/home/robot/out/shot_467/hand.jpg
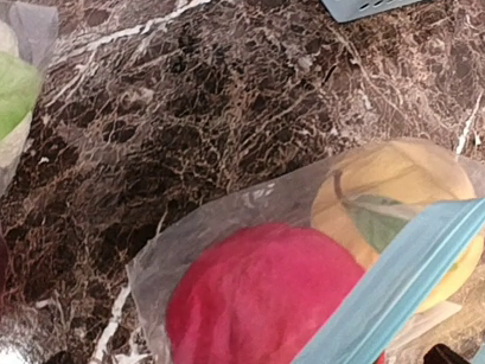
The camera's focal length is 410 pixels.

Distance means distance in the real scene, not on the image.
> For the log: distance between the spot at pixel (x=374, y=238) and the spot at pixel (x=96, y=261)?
Around 15.0 cm.
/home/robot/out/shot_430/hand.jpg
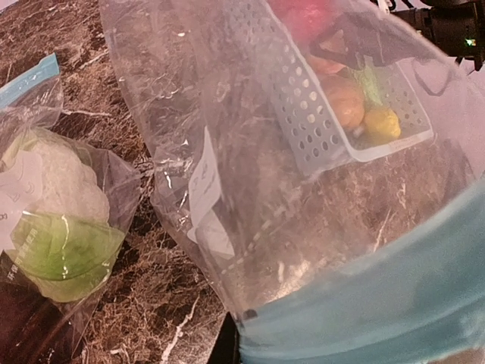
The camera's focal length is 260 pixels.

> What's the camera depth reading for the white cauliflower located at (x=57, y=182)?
The depth is 11.2 cm.
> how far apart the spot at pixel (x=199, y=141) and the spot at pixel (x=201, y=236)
The distance is about 9.0 cm.
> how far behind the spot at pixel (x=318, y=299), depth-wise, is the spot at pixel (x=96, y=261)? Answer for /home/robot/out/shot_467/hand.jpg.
I'd say 11.3 cm.
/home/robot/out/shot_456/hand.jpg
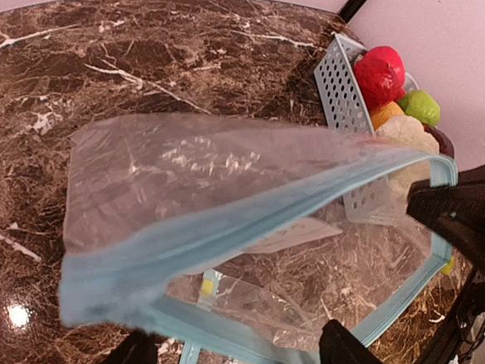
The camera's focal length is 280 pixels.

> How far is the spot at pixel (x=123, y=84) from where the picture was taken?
It's 29.8 cm away.
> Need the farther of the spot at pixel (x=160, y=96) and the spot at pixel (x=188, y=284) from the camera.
The farther one is the spot at pixel (x=160, y=96).
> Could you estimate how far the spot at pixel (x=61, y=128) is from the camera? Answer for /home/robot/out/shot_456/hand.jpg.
The depth is 24.6 cm.
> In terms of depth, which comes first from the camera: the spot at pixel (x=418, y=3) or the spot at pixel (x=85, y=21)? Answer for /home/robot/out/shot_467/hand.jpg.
The spot at pixel (x=85, y=21) is closer.
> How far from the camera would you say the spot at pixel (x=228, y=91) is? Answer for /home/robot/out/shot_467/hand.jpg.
Its depth is about 25.1 cm.
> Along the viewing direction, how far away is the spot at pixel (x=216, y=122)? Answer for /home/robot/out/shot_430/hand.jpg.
I'd say 25.8 cm.
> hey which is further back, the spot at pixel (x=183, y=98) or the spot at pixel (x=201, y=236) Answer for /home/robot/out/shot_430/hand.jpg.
The spot at pixel (x=183, y=98), it's more distant.
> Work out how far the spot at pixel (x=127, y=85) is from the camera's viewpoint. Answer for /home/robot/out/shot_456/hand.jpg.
It's about 29.8 cm away.
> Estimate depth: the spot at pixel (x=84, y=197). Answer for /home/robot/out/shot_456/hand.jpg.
22.6 cm.
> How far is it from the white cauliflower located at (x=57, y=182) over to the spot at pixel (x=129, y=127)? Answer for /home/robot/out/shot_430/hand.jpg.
That's roughly 12.8 cm.
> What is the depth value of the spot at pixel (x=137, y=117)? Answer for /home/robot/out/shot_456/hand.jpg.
28.4 cm or so.
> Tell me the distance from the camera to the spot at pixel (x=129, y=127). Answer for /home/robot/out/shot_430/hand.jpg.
Looks like 22.9 cm.
